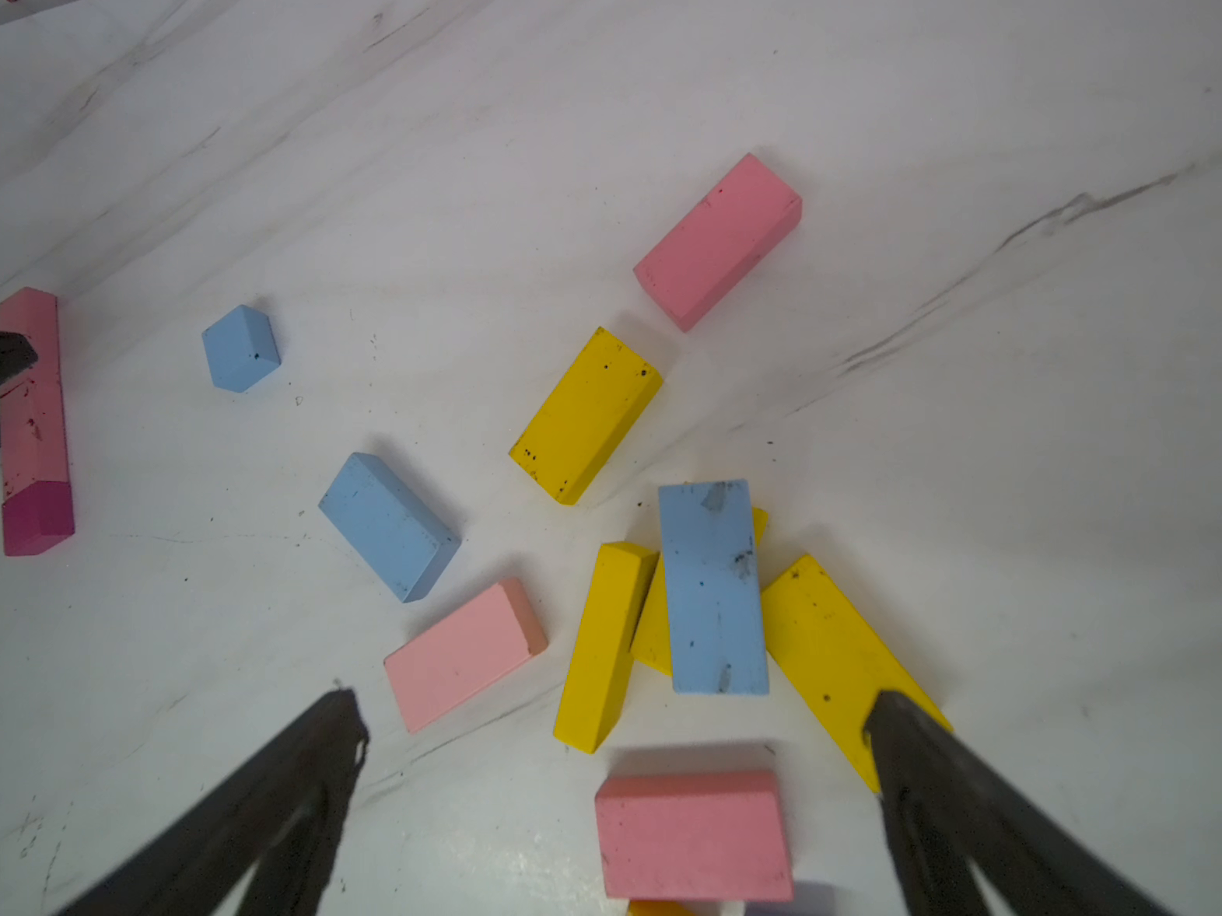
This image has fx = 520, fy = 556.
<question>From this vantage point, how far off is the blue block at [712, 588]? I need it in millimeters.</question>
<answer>Estimated at 163 millimetres.</answer>
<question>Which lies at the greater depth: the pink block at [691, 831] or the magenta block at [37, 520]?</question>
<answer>The farther one is the magenta block.</answer>
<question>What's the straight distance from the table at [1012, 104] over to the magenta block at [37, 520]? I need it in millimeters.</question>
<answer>Straight line: 487 millimetres.</answer>
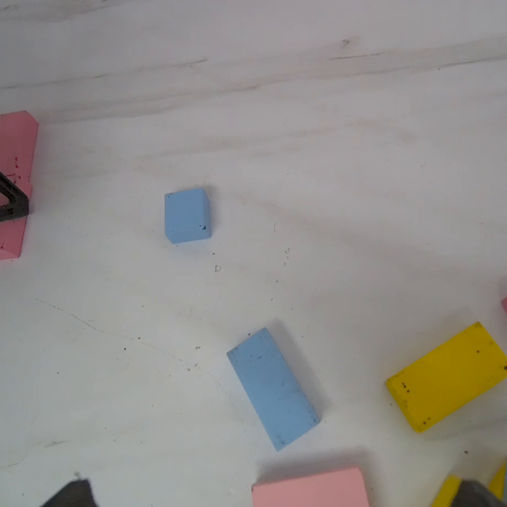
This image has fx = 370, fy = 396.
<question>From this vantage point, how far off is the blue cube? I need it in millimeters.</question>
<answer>Estimated at 258 millimetres.</answer>
